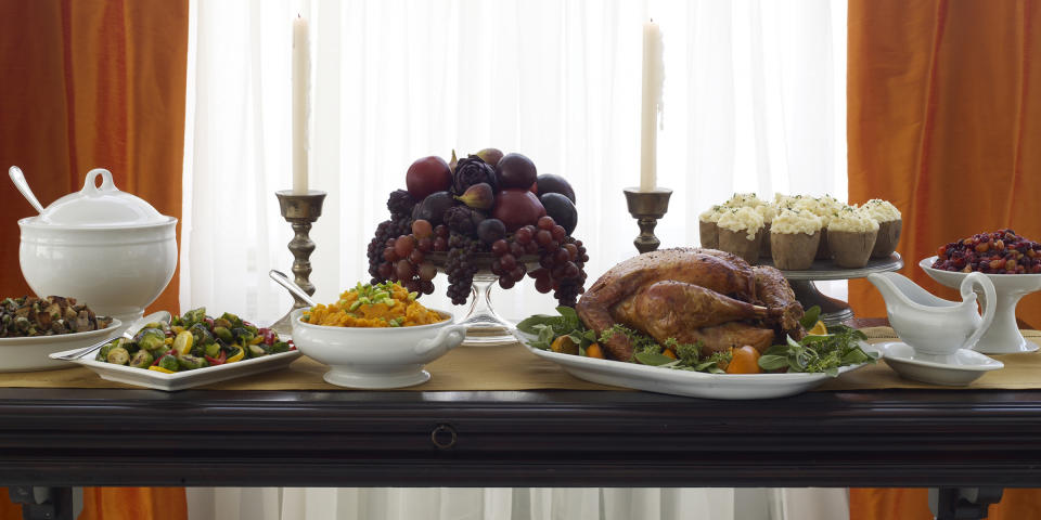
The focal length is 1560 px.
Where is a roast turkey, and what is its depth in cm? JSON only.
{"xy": [693, 302], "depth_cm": 219.3}
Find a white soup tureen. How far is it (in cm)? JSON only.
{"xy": [100, 249], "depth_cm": 245.8}
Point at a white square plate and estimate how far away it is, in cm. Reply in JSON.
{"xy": [185, 376], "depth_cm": 216.8}
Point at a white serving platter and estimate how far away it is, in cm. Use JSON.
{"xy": [684, 376], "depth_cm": 213.3}
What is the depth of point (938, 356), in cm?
225.0
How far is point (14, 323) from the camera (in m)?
2.291
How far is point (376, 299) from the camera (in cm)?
222.9
